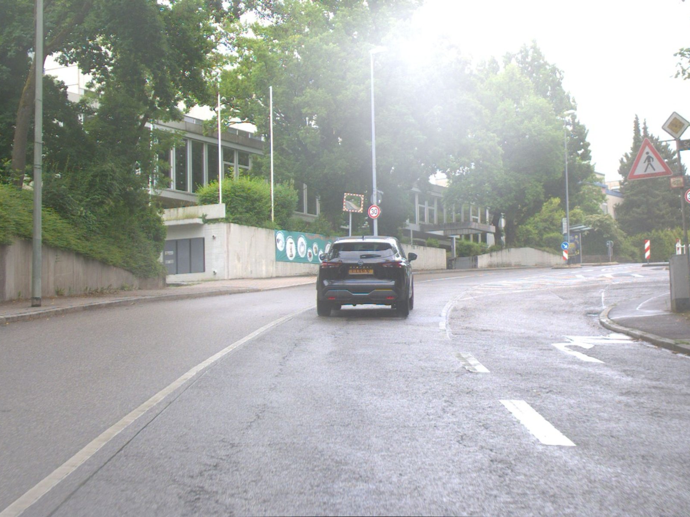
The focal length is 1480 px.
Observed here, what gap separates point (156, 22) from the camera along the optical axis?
132 feet

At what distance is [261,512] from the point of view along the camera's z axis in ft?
27.5

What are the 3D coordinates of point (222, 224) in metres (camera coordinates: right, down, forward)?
(-5.30, -1.47, 64.08)

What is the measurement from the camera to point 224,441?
11275 millimetres

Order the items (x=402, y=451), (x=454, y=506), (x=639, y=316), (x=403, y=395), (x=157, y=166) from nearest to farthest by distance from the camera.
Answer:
(x=454, y=506)
(x=402, y=451)
(x=403, y=395)
(x=639, y=316)
(x=157, y=166)

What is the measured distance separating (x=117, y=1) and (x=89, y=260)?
694 centimetres

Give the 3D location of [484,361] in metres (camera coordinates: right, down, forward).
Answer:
(1.74, 1.28, 18.45)

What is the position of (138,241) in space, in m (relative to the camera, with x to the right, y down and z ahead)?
(-6.35, -0.51, 45.40)

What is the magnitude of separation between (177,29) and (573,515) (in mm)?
33131

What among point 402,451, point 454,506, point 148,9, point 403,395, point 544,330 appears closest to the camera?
point 454,506

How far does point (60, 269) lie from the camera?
36.2 metres

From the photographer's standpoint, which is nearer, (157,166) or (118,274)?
(118,274)

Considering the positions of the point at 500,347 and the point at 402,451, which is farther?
the point at 500,347

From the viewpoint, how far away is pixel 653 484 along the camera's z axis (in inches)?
364

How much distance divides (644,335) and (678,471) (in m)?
14.4

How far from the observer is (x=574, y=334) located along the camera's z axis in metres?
24.7

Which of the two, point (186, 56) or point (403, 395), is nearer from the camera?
point (403, 395)

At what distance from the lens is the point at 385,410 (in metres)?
13.1

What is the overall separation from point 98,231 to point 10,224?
7257 millimetres

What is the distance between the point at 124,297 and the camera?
35354mm

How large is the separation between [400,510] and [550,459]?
2.34 metres

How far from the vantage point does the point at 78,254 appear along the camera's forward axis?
124 ft

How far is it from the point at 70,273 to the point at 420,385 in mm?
22885
